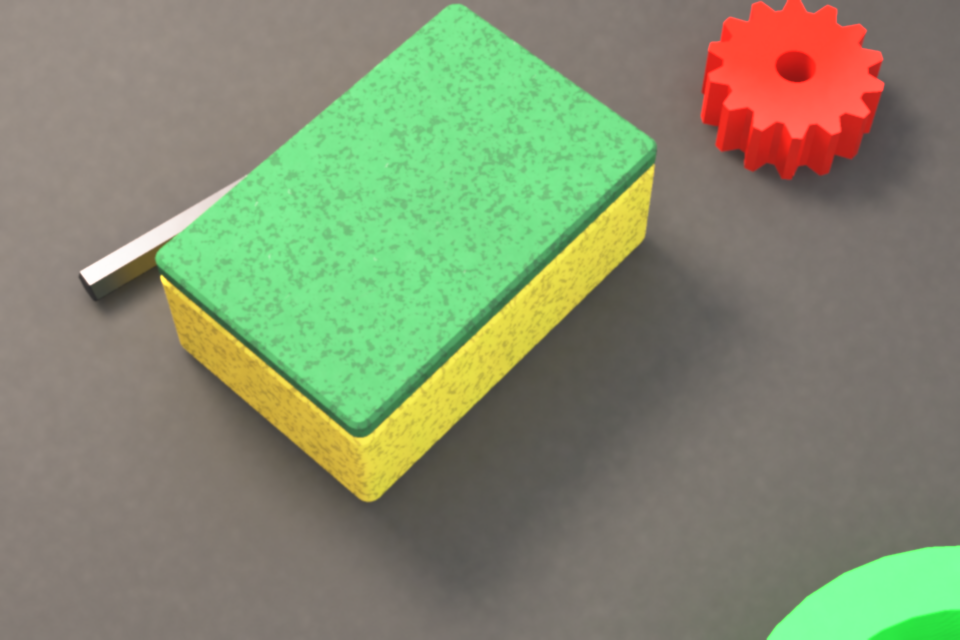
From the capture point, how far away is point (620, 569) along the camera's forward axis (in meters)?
0.372

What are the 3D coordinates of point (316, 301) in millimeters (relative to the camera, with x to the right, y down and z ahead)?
(-33, -4, 362)

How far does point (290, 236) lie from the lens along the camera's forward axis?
0.370m

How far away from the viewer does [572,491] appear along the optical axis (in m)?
0.381

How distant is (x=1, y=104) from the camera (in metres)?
0.433

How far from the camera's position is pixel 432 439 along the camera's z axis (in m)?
0.382

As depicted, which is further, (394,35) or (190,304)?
(394,35)

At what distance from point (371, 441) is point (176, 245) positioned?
2.30 inches

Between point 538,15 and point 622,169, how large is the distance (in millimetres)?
83

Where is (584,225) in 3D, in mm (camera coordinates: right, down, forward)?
(22, -20, 374)

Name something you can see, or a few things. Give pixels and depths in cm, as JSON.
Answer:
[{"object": "gear", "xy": [791, 88], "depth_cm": 41.4}]

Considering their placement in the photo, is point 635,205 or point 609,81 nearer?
point 635,205

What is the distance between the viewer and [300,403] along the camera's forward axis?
0.362 metres

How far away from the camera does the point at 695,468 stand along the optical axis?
384 millimetres

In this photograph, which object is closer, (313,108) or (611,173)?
(611,173)

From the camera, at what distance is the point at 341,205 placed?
1.226 ft

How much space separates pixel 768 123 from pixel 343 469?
0.126 m

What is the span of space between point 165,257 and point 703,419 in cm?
12.0
